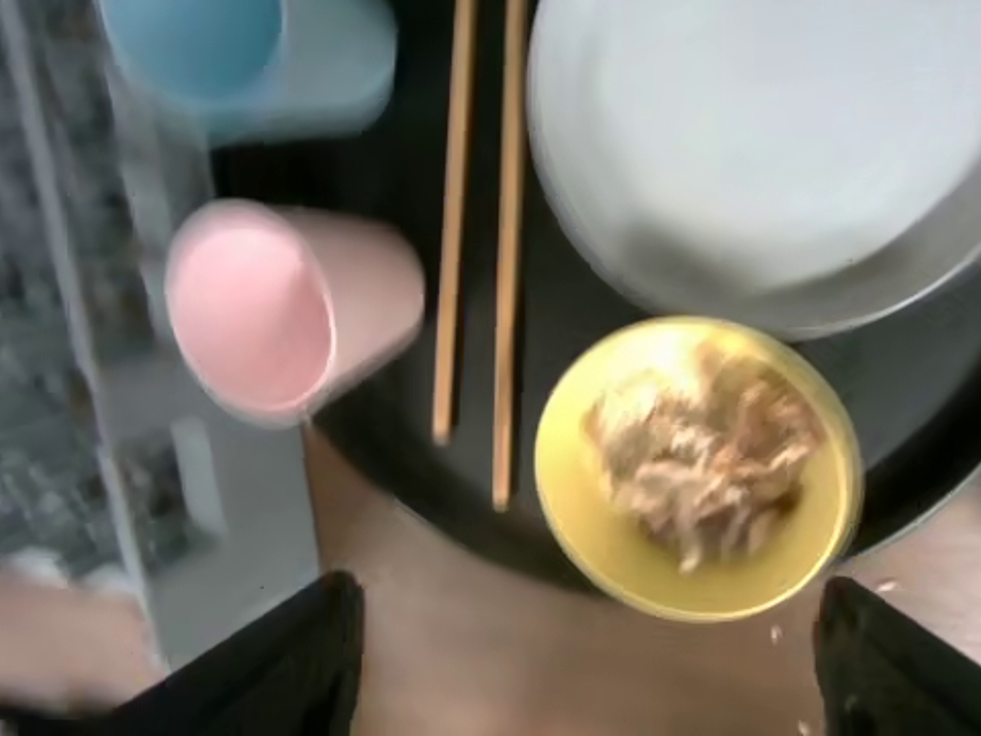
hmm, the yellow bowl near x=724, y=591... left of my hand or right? right
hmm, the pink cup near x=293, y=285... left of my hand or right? left
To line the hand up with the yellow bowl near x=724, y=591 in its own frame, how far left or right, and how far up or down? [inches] right by 2.0 inches and down by 4.3 inches
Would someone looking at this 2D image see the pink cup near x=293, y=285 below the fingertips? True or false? false
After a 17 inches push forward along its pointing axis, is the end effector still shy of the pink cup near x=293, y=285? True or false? false
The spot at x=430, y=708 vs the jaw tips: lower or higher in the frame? lower
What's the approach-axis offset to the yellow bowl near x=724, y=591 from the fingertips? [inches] 4.8 inches
